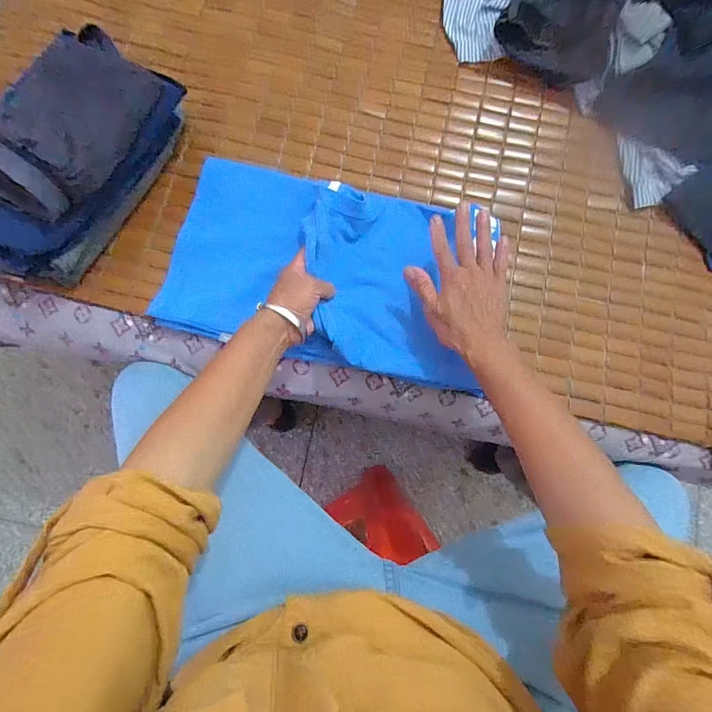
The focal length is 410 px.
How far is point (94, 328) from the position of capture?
483 millimetres

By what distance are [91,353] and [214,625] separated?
13.51 inches

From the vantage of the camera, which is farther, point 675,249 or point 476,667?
point 675,249

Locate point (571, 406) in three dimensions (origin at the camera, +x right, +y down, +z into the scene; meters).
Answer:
(0.252, 0.059, 0.477)

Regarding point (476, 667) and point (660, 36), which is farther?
point (660, 36)

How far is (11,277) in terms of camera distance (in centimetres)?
47.5

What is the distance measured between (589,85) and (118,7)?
65.5cm

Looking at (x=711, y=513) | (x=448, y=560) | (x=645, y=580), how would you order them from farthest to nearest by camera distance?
(x=711, y=513)
(x=448, y=560)
(x=645, y=580)

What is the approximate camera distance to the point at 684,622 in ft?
0.77

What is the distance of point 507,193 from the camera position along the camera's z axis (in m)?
0.55

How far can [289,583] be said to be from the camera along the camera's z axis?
1.221ft

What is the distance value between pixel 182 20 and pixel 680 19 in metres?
0.65

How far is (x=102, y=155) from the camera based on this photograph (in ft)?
1.42

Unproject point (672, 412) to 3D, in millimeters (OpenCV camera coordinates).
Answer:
(374, 66, 483)

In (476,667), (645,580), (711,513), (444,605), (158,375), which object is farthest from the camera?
(711,513)

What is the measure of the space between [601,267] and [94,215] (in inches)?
24.31

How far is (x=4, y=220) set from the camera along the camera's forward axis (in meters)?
0.42

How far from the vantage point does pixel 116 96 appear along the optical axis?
429mm

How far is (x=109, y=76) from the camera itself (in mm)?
431

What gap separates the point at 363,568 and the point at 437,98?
1.964ft

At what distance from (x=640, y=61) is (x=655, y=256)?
247 mm

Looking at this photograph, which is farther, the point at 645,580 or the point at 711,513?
the point at 711,513

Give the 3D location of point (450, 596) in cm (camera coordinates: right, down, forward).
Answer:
(8.8, 22.5, 37.9)
